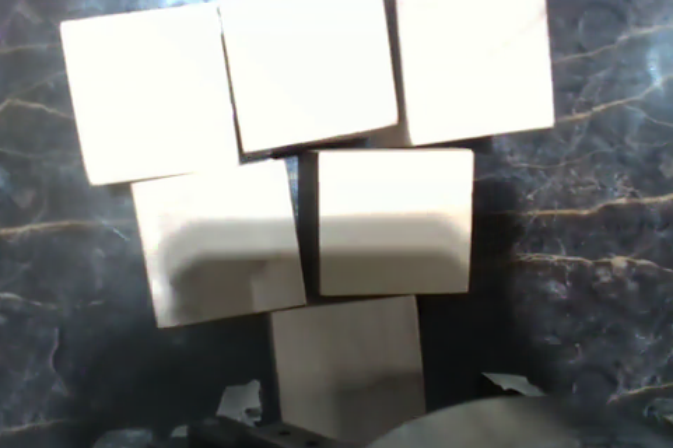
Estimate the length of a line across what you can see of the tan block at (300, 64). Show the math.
Physical size ≈ 4.9 cm
Endpoints: (231, 75), (389, 50)
Size in the image = √((389 - 231)² + (75 - 50)²) = 160 px
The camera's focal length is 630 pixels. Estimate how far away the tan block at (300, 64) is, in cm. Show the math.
Distance = focal length × physical size / size in the image = 630 × 4.9 / 160 = 19.3 cm
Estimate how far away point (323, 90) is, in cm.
19.8
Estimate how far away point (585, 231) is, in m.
0.26
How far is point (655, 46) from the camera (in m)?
0.25
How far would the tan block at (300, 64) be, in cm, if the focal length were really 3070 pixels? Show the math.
Distance = focal length × physical size / size in the image = 3070 × 4.9 / 160 = 94.0 cm
